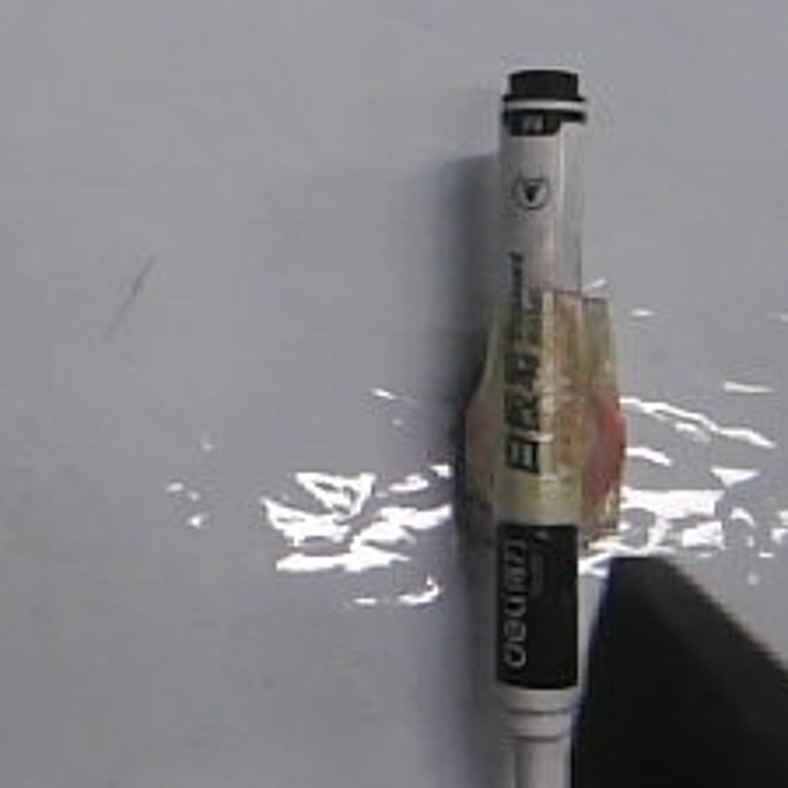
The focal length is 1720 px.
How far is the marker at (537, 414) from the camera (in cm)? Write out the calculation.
Physical span: about 12.6 cm
Edges: (514, 781), (559, 71)
Span in the image = sqrt((559 - 514)^2 + (781 - 71)^2) = 711 px
Depth = focal length * physical span / span in the image = 1720 * 12.6 / 711 = 30.5 cm
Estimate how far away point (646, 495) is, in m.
0.331
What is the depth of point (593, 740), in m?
0.107
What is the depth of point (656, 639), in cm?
10.0
